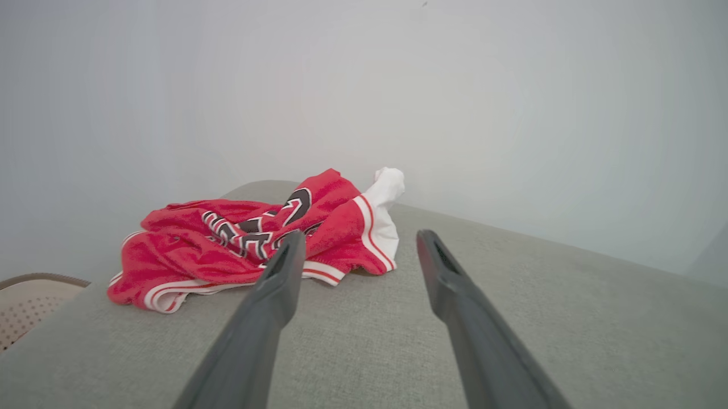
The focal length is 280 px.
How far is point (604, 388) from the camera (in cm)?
22.9
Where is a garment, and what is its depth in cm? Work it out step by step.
Location: (201, 250)
Opposite edges: (121, 262), (389, 217)
Span in pixels = √((389 − 121)² + (262 − 217)²) = 272 px
Physical span ≈ 27.2 cm
Distance from the camera = focal length × physical span / span in pixels = 280 × 27.2 / 272 = 28.0 cm
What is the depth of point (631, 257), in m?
0.641
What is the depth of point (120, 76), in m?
0.608
